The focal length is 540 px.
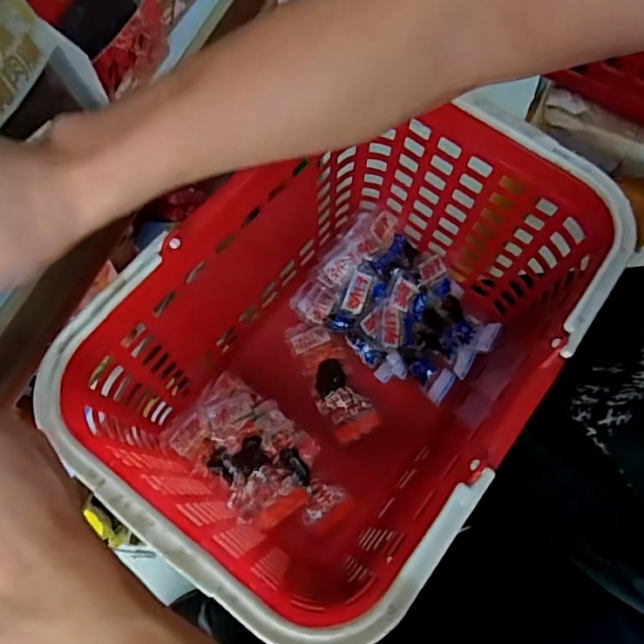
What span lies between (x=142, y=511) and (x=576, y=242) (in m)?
0.428

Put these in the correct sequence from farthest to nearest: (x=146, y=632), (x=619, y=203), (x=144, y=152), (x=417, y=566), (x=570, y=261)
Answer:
(x=570, y=261) > (x=619, y=203) > (x=417, y=566) > (x=144, y=152) > (x=146, y=632)

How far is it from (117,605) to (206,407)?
0.352 metres

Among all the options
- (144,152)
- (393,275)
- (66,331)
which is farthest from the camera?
(393,275)

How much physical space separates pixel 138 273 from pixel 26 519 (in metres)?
0.205

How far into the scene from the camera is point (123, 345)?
431 mm

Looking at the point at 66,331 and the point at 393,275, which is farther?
the point at 393,275

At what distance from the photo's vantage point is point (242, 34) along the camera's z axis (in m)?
0.286

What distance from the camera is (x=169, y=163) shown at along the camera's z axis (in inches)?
11.22

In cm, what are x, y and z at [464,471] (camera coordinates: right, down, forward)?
(9.5, 10.0, 35.9)

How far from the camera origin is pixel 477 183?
21.00 inches

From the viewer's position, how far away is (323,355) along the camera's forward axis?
0.637m

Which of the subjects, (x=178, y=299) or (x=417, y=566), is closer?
(x=417, y=566)

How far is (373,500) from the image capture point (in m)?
0.566

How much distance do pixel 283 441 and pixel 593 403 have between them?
329 millimetres

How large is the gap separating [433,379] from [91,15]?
474 millimetres

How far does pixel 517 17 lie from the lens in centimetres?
26.8

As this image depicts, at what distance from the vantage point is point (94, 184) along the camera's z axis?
274 millimetres

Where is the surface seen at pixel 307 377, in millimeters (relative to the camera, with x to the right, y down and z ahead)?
(-17, 65, 630)

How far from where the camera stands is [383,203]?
2.104 ft

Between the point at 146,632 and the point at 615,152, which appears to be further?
the point at 615,152

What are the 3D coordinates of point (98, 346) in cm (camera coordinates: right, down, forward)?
(-16.8, 1.8, 40.6)

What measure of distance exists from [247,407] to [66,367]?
0.794 ft
